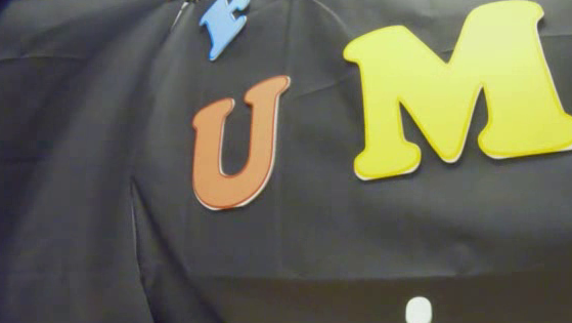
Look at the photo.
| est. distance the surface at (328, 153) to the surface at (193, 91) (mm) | 562 |
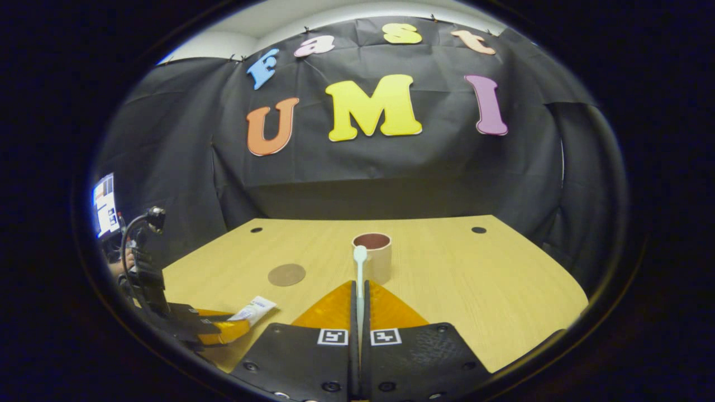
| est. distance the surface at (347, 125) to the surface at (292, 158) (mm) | 281 |
